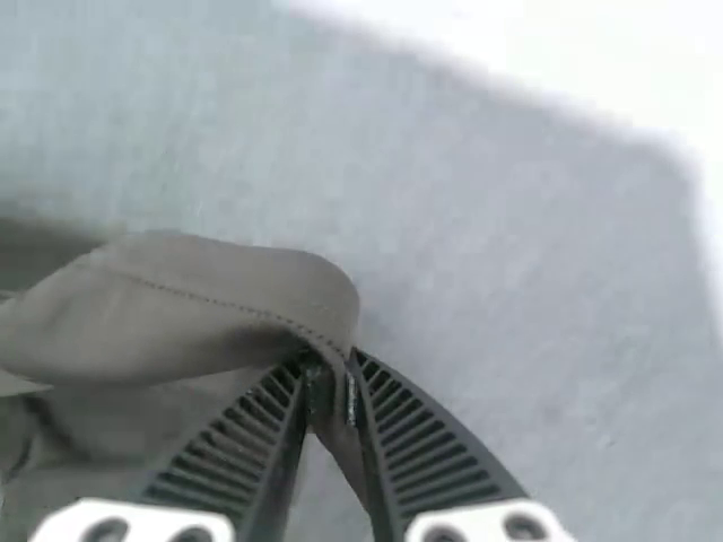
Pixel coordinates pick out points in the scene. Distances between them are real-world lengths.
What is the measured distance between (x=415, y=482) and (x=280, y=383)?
1.74 inches

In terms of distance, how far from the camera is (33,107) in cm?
32.3

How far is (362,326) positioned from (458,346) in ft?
0.238

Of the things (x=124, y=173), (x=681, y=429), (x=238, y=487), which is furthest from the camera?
(x=681, y=429)

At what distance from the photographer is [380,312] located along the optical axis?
1.155 feet

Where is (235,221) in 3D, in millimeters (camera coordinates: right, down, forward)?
(-91, -33, 341)

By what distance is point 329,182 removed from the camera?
38.3 cm

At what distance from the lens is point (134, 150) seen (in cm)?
33.6

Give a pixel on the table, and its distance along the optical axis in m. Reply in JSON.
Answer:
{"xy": [475, 204], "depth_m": 0.426}

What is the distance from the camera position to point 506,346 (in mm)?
377

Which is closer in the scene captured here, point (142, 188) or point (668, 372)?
point (142, 188)

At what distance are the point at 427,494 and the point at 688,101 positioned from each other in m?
0.526

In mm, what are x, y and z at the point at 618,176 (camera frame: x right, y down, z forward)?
(244, -94, 505)

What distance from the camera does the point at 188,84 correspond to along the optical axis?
372 mm

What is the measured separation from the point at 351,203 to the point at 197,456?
0.305 m

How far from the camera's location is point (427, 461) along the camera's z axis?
91mm

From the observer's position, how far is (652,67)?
461mm

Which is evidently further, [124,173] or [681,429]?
[681,429]

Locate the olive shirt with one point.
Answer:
(170,315)
